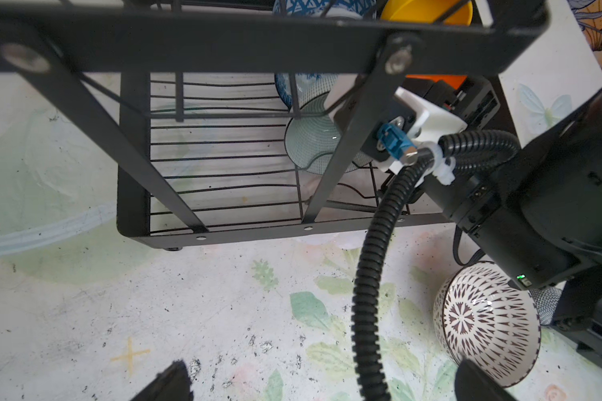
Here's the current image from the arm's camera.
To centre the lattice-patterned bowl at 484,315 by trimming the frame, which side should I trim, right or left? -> Left
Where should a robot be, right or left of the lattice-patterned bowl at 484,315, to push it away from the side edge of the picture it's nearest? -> Right
